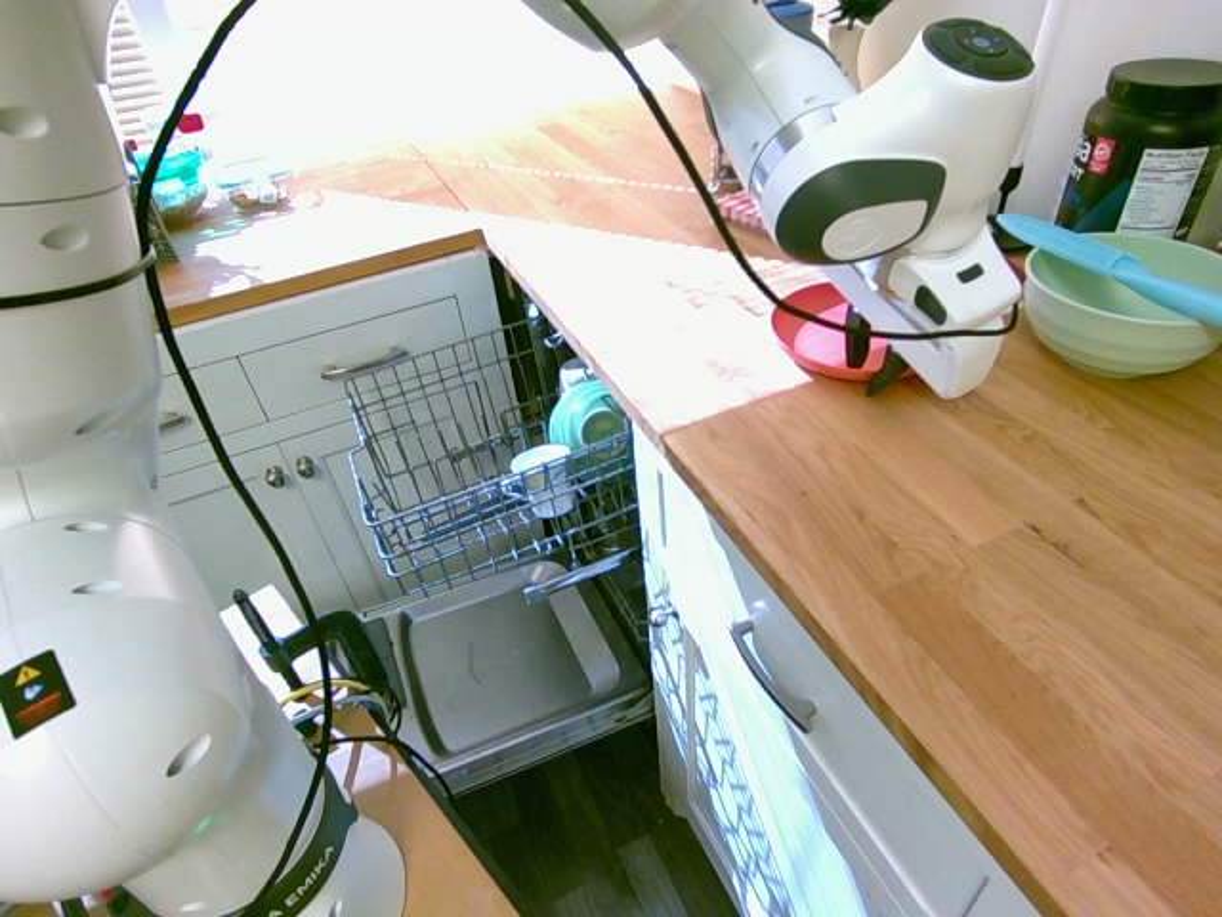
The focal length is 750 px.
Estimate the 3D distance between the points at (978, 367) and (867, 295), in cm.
11.8
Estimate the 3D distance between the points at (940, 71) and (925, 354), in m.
0.23
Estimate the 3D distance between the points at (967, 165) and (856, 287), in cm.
18.9
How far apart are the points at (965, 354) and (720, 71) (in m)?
0.27
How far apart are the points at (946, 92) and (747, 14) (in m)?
0.13
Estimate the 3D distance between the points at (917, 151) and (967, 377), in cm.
19.8
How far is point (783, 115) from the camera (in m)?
0.49
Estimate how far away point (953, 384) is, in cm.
59.3
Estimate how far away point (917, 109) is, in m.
0.45
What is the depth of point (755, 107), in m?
0.51
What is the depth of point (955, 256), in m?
0.55
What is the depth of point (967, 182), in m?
0.49
